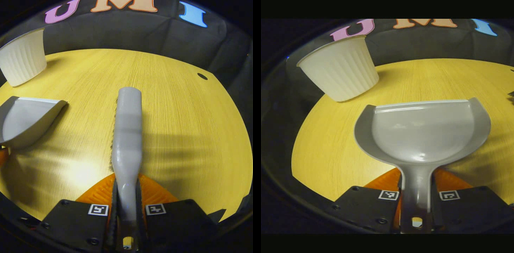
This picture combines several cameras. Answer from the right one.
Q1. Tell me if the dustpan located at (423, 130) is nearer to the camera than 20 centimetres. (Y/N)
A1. Y.

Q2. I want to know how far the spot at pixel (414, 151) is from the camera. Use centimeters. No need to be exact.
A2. 14

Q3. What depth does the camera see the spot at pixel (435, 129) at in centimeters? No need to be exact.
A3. 15

